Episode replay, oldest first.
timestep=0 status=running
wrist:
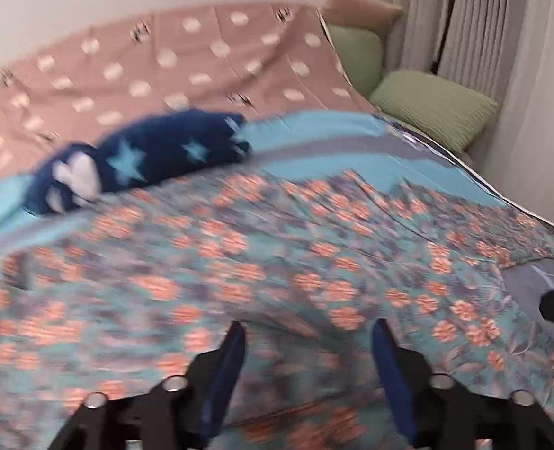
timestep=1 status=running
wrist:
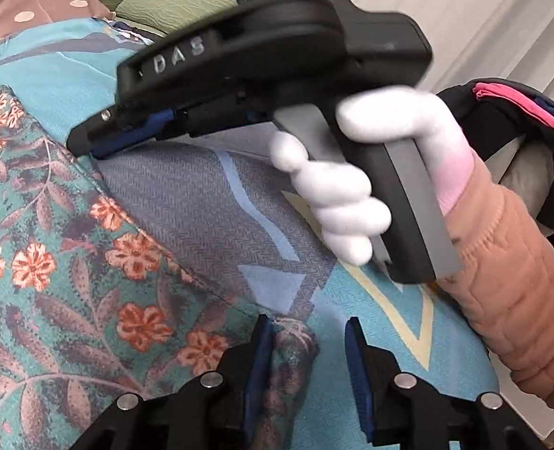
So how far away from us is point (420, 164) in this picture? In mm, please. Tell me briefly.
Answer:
The estimated depth of point (420, 164) from the camera is 127mm.
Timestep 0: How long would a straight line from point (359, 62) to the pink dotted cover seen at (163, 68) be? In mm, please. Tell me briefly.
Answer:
Point (359, 62) and the pink dotted cover seen at (163, 68) are 870mm apart.
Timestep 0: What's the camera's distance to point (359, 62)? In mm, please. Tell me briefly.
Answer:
The distance between the lens and point (359, 62) is 1191mm.
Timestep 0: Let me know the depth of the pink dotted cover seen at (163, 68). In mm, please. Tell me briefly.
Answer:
The distance between the lens and the pink dotted cover seen at (163, 68) is 878mm.
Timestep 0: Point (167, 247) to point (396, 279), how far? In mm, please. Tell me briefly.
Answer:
In the real scene, point (167, 247) and point (396, 279) are separated by 189mm, point to point.
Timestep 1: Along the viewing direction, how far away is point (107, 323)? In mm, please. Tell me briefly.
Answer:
In camera coordinates, point (107, 323) has a depth of 91mm.
